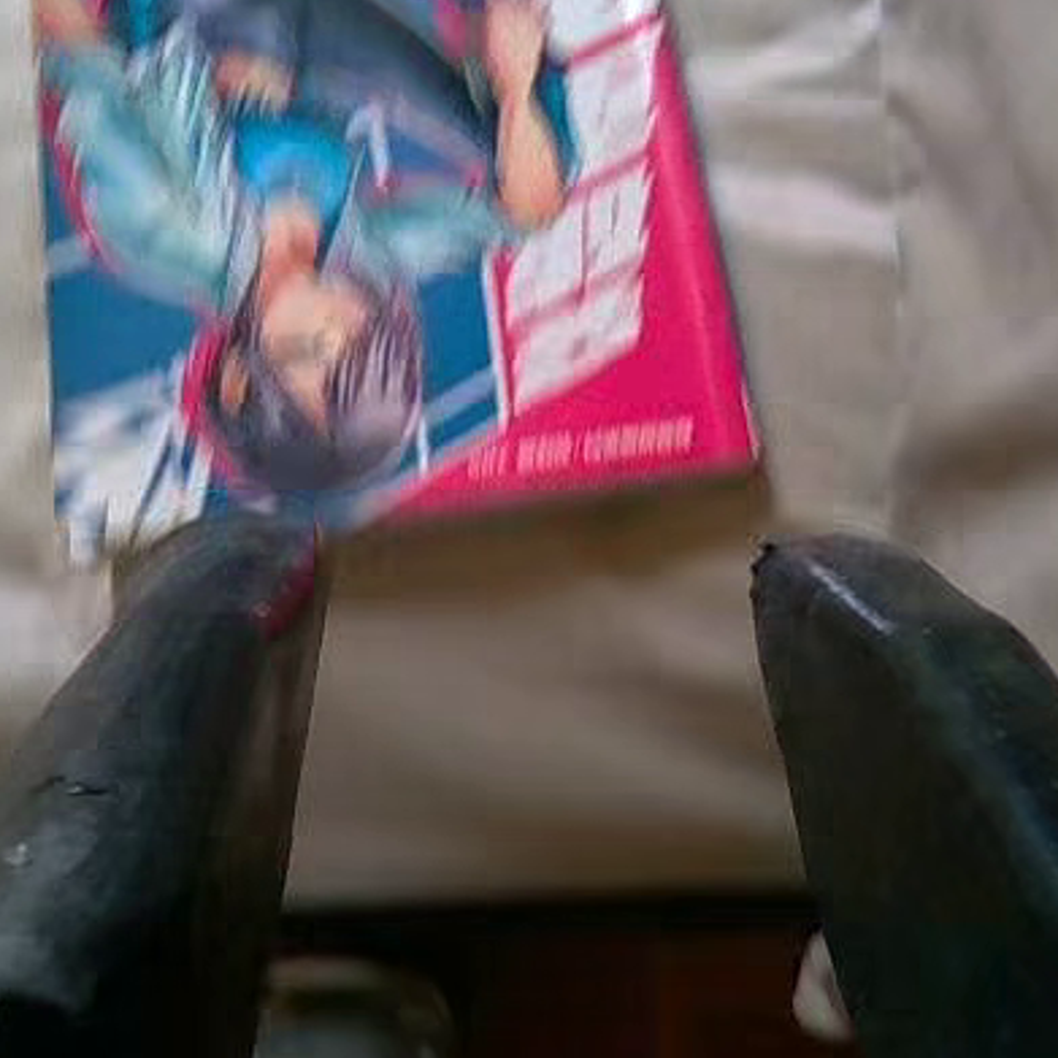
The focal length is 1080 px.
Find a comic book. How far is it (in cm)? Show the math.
Position in the image: (388, 261)
Endpoints: (47, 225), (691, 139)
Size in the image = sqrt((691 - 47)**2 + (225 - 139)**2) = 650 px
Physical size ~ 14.3 cm
Distance from the camera = focal length * physical size / size in the image = 1080 * 14.3 / 650 = 23.8 cm
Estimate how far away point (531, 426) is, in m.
0.229
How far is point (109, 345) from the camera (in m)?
0.227
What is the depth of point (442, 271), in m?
0.237
